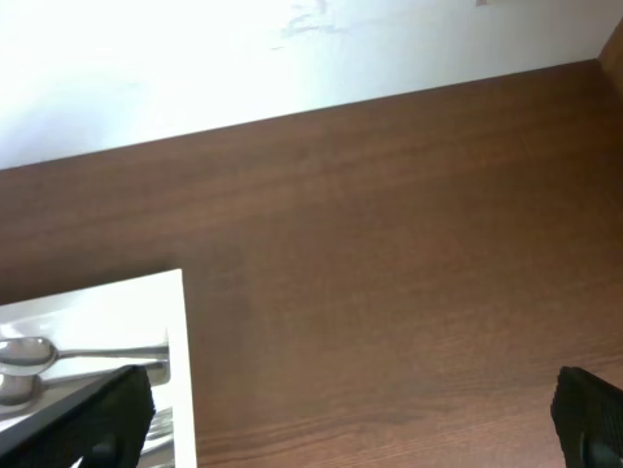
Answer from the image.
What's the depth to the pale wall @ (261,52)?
About 499 millimetres from the camera.

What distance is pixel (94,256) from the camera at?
It's about 532 millimetres away.

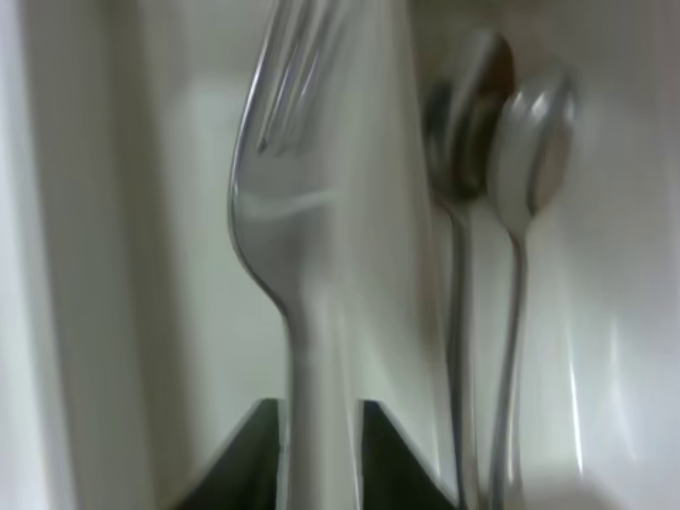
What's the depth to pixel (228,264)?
About 164 millimetres from the camera.

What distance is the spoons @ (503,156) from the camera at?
It's about 181 millimetres away.

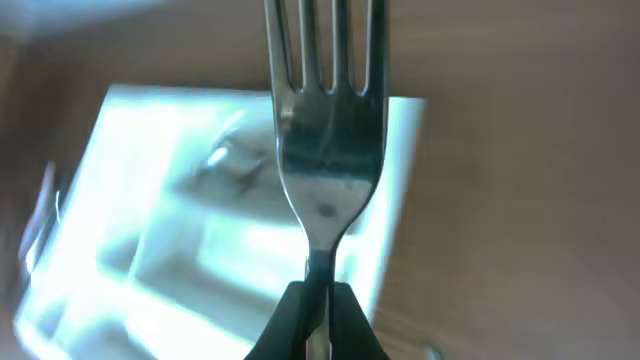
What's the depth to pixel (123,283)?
About 357 millimetres from the camera.

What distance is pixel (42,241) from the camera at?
It's about 531 millimetres away.

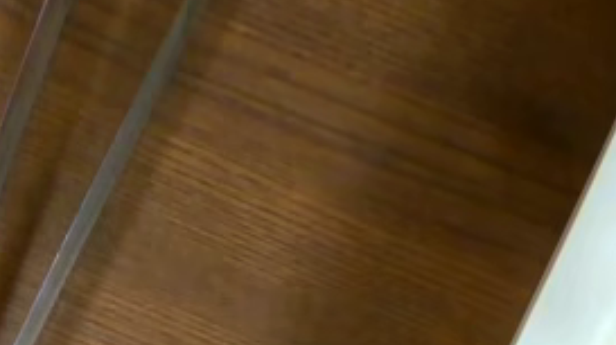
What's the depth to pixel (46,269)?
About 200 millimetres from the camera.

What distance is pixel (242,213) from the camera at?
It's about 201 millimetres away.

